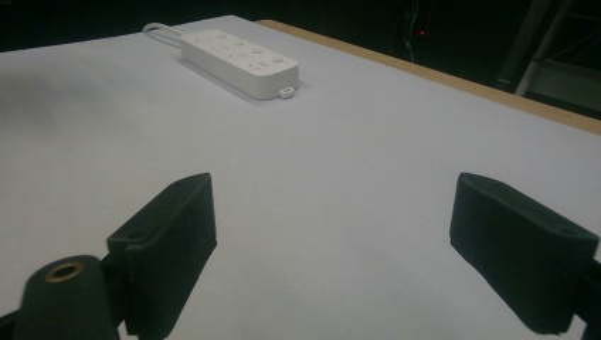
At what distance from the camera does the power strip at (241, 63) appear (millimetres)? About 374 millimetres.
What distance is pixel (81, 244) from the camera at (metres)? About 0.198 metres from the camera.
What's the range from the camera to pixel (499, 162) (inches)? Somewhere near 11.4 inches.
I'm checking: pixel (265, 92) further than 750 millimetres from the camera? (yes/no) No
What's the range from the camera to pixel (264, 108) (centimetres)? 35.2 centimetres, roughly.
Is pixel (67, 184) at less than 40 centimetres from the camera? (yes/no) Yes
